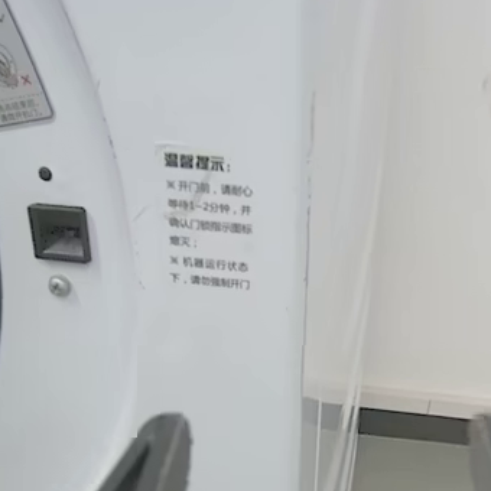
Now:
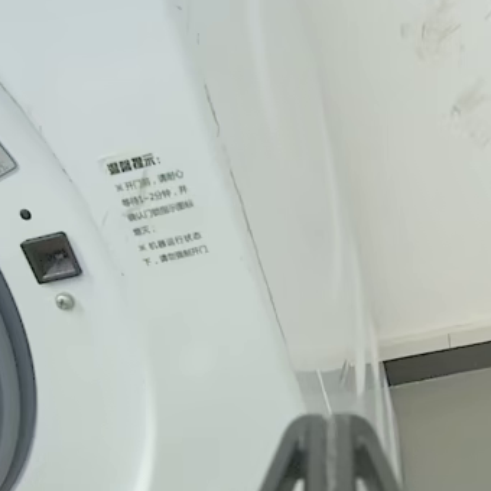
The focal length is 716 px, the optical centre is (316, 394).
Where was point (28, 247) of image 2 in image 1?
[35, 212]
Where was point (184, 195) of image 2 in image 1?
[244, 217]
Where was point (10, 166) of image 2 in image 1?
[45, 114]
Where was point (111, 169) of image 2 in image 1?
[168, 160]
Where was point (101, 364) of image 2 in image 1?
[81, 366]
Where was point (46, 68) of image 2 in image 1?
[130, 17]
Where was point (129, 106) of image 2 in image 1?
[215, 94]
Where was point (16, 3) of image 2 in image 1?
out of view
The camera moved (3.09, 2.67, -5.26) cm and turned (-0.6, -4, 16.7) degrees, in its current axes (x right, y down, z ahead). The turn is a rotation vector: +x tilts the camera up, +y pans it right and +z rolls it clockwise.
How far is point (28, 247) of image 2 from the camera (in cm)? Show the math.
In image 1: (35, 212)
Lens distortion: small
Without the rotation = (35, 212) rotated by (0.6, 4, -16.7) degrees = (50, 288)
Disparity in y = 288 − 247 = 41 px
Pixels from centre = 288 − 394 = -106 px
Depth = (focal length × move down − pixels from centre × move ahead) / disparity = (716 × 2.67 − (-106) × (-5.26)) / 41 = (1911.72 − 557.56) / 41 = 1354.16 / 41 = 33.0 cm
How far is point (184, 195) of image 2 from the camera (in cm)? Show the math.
In image 1: (244, 217)
Lens distortion: small
Without the rotation = (244, 217) rotated by (0.6, 4, -16.7) degrees = (245, 231)
Disparity in x = 245 − 184 = 61 px
Pixels from centre = 245 − 316 = -71 px
Depth = (focal length × move right − pixels from centre × move ahead) / disparity = (716 × 3.09 − (-71) × (-5.26)) / 61 = (2212.44 − 373.46) / 61 = 1838.98 / 61 = 30.1 cm
